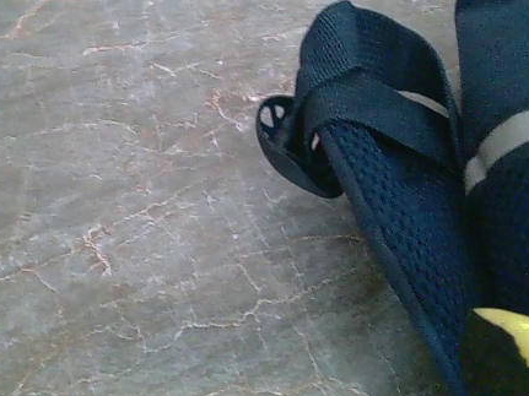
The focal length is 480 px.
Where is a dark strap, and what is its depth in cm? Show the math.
Pixel: (362, 58)
Opposite edges: (258, 118), (443, 74)
Apparent span = sqrt((443 - 258)^2 + (118 - 74)^2) = 190 px
True span ≈ 6.4 cm
Depth = focal length * true span / apparent span = 480 * 6.4 / 190 = 16.2 cm
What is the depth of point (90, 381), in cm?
15.6
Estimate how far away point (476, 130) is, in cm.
14.3
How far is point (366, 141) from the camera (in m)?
0.14
